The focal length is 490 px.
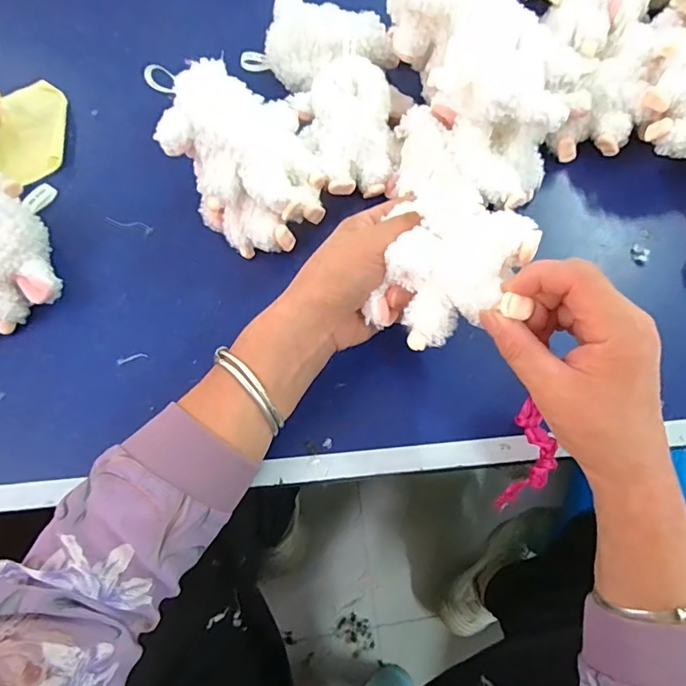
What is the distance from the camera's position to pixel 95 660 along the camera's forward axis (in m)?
0.26

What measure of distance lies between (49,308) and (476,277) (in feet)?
1.17

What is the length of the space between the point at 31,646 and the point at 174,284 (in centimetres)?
27.5

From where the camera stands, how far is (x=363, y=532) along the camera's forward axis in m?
0.84

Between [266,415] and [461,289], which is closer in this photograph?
[461,289]

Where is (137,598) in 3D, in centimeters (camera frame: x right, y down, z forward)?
(-12.4, 15.6, 29.5)

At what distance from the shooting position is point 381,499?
85.5 cm

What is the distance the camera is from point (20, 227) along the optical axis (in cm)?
41.4

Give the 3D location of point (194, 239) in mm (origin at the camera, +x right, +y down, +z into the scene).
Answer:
(-129, -89, 448)

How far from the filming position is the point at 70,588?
276 mm

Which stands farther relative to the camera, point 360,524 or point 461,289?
point 360,524

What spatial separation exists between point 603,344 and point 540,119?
0.684ft

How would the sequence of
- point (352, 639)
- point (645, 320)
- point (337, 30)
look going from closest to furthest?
point (645, 320)
point (337, 30)
point (352, 639)

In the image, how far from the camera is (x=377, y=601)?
79.5 centimetres

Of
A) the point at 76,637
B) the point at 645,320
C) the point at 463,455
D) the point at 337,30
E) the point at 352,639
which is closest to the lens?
the point at 645,320

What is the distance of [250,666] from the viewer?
0.45 metres

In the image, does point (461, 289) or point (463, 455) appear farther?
point (463, 455)

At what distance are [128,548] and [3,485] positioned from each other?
0.15 m

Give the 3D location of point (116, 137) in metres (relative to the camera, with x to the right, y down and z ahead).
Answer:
(-0.220, -0.200, 0.514)

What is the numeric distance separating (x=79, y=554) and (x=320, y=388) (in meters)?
0.19

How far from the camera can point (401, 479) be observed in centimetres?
86.8

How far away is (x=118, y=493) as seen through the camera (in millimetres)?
301

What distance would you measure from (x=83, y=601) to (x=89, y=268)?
0.28 meters
